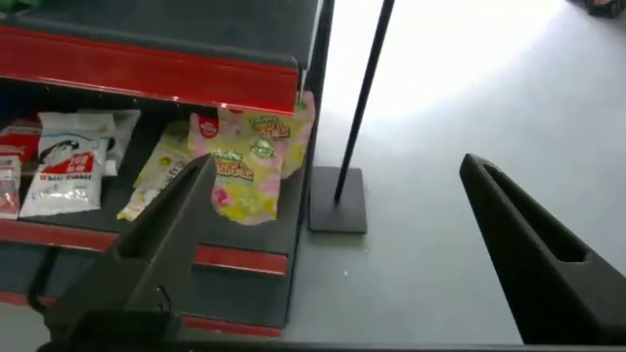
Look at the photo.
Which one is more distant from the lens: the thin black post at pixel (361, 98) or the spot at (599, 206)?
The spot at (599, 206).

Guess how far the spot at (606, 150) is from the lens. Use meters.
1.59 meters.

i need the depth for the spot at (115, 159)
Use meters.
0.66 meters.

